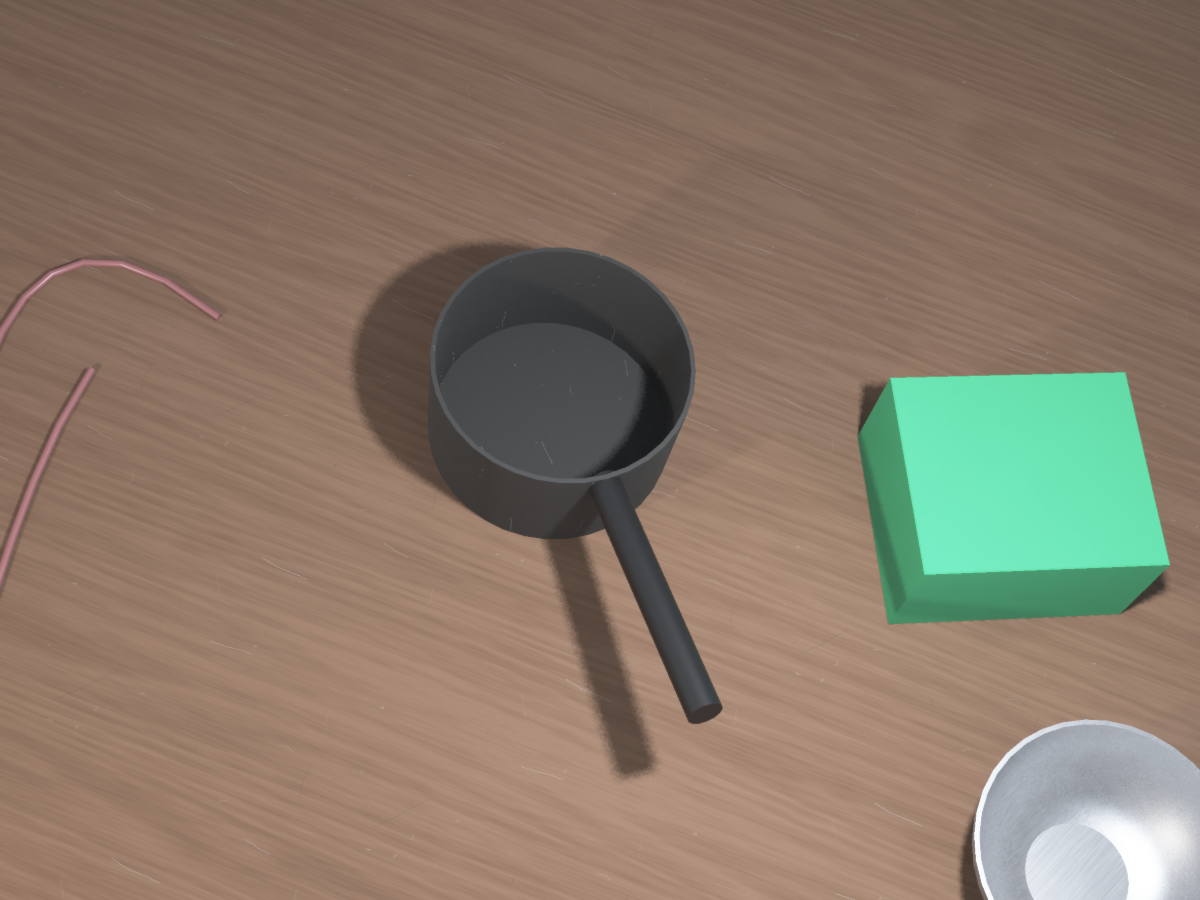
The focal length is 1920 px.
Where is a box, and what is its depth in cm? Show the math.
Pixel: (1009, 497)
Edge pixels: (868, 501), (1152, 489)
Apparent size = √((1152 - 868)² + (501 - 489)²) = 284 px
True size ≈ 18.5 cm
Distance from the camera = focal length × true size / apparent size = 1920 × 18.5 / 284 = 125.1 cm
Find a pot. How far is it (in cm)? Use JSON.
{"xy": [569, 408], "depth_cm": 131.1}
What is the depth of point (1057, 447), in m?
1.25
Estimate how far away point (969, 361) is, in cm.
137.1
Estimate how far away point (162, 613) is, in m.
1.22
